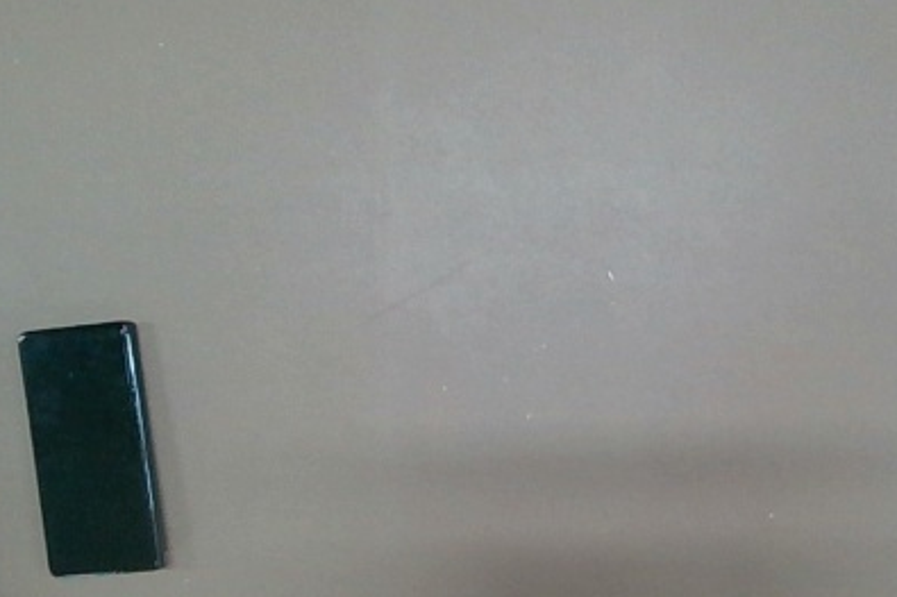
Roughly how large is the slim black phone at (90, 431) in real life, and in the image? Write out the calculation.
Real span ≈ 15.3 cm
Opposite edges: (76, 327), (109, 570)
Span in the image = √((109 - 76)² + (570 - 327)²) = 245 px
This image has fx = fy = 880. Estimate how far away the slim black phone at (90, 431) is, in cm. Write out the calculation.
Distance from the camera = focal length · real span / span in the image = 880 · 15.3 / 245 = 55.0 cm
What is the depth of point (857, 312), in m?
0.54
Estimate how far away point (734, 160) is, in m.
0.53
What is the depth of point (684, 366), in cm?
54.1
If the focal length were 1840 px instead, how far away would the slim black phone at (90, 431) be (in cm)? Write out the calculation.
Distance from the camera = focal length · real span / span in the image = 1840 · 15.3 / 245 = 114.9 cm
